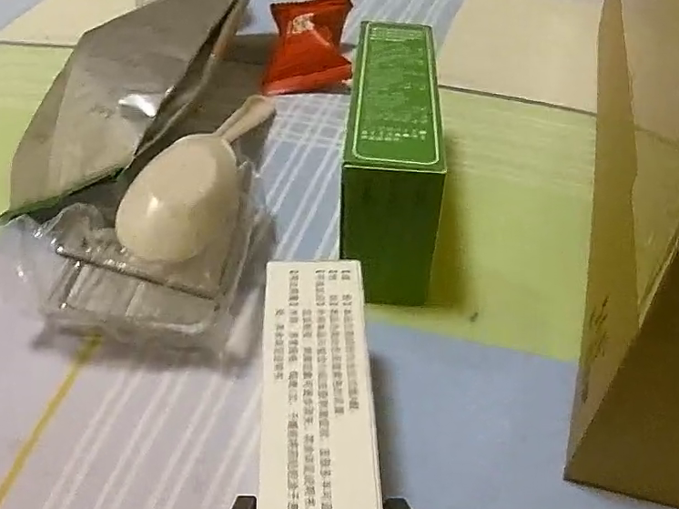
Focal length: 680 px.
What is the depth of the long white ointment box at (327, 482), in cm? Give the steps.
Real size ≈ 2.3 cm
Edge pixels: (258, 482), (380, 482)
Apparent size = 380 - 258 = 122 px
Distance = focal length · real size / apparent size = 680 · 2.3 / 122 = 12.8 cm
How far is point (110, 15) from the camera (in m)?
0.40
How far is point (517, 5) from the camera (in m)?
0.41
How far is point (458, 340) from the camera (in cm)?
22.0
